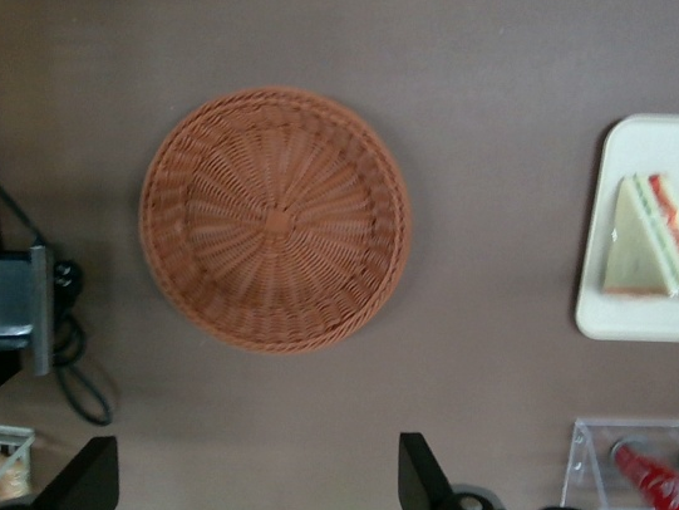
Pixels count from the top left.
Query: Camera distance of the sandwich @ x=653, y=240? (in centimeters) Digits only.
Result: 51.8
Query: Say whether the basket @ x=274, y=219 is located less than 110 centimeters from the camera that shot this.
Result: Yes.
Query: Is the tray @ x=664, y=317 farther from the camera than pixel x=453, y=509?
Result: Yes.
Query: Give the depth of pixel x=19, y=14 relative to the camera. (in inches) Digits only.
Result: 20.4
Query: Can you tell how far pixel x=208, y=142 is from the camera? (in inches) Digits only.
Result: 20.9
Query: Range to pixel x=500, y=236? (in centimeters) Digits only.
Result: 58.3
